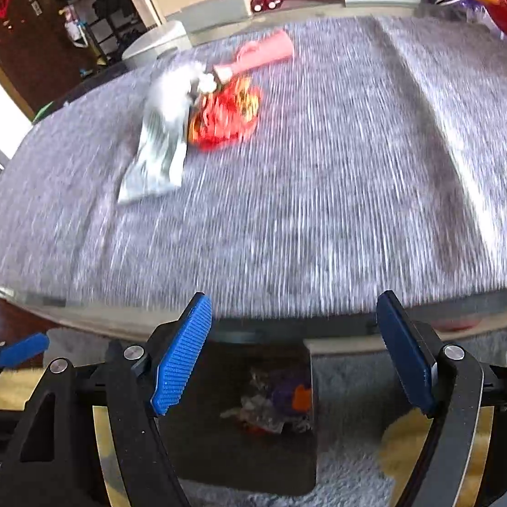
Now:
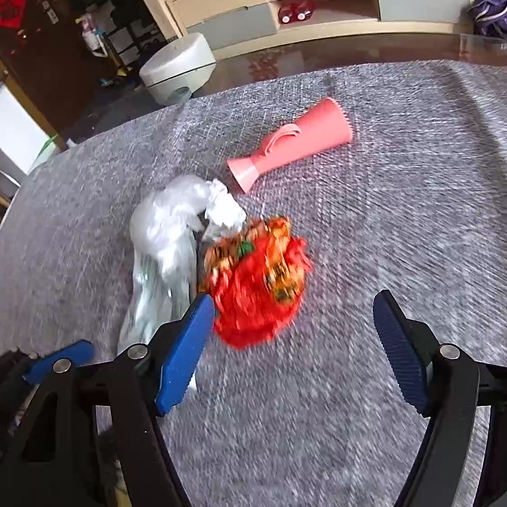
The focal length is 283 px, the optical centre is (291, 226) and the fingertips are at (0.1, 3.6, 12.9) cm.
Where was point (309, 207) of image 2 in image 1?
[264, 87]
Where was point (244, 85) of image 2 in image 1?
[222, 39]
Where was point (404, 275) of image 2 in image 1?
[325, 109]
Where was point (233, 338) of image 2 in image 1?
[211, 144]
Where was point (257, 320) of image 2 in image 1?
[228, 129]
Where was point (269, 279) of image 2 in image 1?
[237, 100]
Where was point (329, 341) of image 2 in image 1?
[276, 142]
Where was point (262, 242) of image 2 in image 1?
[233, 81]
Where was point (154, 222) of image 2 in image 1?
[162, 92]
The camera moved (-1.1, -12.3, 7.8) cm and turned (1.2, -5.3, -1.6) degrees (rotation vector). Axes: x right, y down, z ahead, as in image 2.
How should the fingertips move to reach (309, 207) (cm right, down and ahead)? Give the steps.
Same point in image 1: (264, 87)
Lens distortion: too large to triangulate
Estimated depth ≈ 18.8 cm
Right of the camera = (x - centre x) · depth / focal length = (309 - 291) · 18.8 / 283 = 1.2 cm
Down from the camera = (y - centre y) · depth / focal length = (207 - 226) · 18.8 / 283 = -1.3 cm
From the fingertips = (right, down, depth) - fingertips = (1.2, -1.3, 18.8) - (0.1, 3.6, 12.9) = (1.1, -4.9, 5.9) cm
Would closing now pinch that exact spot? no
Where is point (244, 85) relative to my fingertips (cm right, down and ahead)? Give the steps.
Same point in image 1: (222, 39)
Lens distortion: too large to triangulate
Estimated depth ≈ 29.7 cm
Right of the camera ≈ -5.5 cm
Down from the camera ≈ -16.4 cm
From the fingertips = (right, down, depth) - fingertips = (-5.5, -16.4, 29.7) - (0.1, 3.6, 12.9) = (-5.6, -20.0, 16.8) cm
Would closing now pinch that exact spot? no
